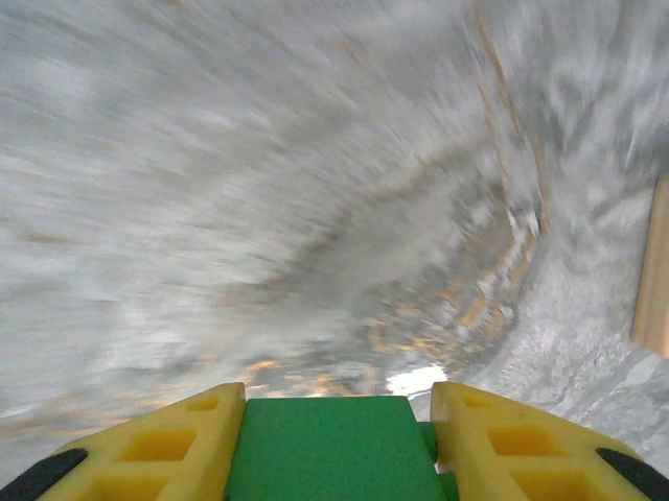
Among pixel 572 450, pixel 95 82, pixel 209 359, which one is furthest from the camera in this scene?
pixel 209 359

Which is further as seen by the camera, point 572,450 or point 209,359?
point 209,359

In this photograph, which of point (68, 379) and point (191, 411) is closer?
point (191, 411)

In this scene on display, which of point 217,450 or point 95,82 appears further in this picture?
point 95,82

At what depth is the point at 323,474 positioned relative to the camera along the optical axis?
0.071m

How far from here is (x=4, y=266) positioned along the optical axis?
13.4 cm

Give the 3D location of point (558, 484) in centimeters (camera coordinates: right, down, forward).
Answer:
(3.2, 3.3, 5.8)

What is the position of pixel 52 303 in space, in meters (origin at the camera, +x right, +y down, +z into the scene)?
(-0.096, 0.018, 0.137)

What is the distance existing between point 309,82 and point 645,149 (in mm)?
114

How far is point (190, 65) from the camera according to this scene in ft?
0.407

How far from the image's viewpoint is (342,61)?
0.126 meters

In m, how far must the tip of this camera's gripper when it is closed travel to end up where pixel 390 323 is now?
0.056

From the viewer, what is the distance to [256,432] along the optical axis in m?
0.080

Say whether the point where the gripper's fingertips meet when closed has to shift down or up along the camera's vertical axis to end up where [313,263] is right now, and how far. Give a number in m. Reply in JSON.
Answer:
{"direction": "up", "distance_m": 0.031}

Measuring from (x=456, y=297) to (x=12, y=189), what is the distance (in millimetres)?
151

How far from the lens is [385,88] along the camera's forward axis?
12.8cm

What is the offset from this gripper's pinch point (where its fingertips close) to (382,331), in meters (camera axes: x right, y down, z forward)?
(0.015, -0.007, 0.052)

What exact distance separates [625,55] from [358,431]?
14.1cm

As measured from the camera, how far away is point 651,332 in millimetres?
141

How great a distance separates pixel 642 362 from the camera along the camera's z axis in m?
0.153

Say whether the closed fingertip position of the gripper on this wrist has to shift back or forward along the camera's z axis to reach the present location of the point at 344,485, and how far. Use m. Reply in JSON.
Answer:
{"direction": "back", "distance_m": 0.024}

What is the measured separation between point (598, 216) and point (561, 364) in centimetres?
5.6

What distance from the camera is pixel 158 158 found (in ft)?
0.424

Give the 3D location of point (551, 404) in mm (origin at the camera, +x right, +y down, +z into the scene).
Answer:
(83, 59, 155)

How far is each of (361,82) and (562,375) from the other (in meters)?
0.129

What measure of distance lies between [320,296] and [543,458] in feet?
0.296

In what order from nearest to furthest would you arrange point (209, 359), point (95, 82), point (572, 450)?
point (572, 450) → point (95, 82) → point (209, 359)
